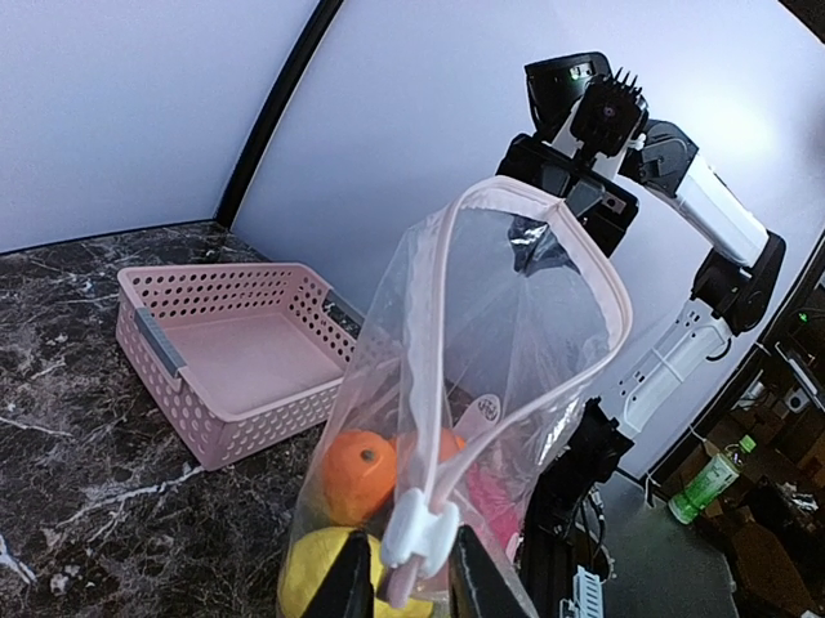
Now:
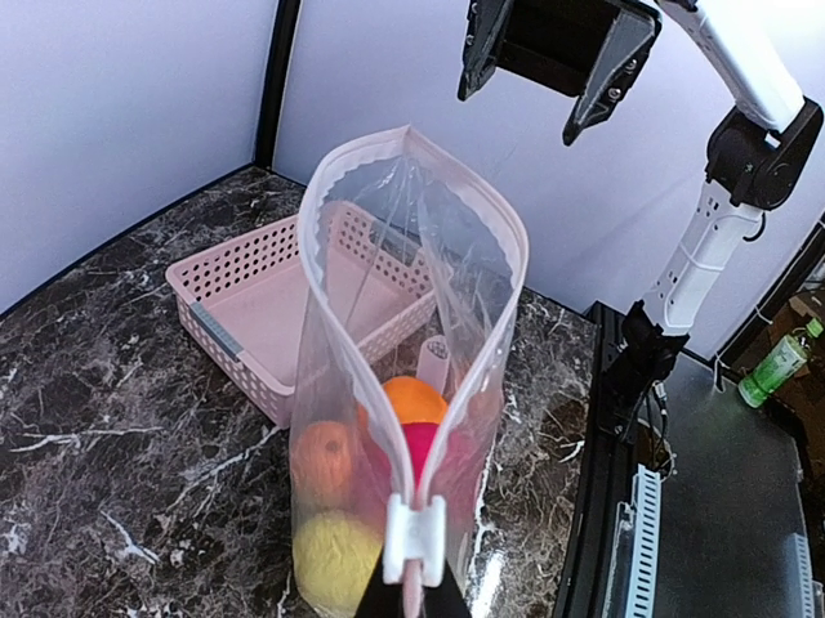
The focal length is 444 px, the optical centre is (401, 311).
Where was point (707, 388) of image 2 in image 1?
[638, 503]
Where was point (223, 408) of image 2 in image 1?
[144, 434]
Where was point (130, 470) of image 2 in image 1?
[24, 470]
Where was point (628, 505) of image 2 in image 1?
[571, 603]
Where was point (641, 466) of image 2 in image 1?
[580, 568]
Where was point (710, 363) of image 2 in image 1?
[641, 481]
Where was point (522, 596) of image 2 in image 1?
out of view
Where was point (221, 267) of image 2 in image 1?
[172, 290]
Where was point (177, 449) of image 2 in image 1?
[83, 463]
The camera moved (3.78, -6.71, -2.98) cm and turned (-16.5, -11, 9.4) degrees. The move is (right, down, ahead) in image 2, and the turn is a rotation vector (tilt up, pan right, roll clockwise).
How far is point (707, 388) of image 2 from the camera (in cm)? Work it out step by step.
Match in image 1: (638, 503)
Lens distortion: too large to triangulate
Estimated depth ≈ 66.9 cm
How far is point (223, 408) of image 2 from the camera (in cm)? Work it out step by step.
Match in image 1: (144, 434)
Lens distortion: too large to triangulate
Estimated depth ≈ 42.3 cm
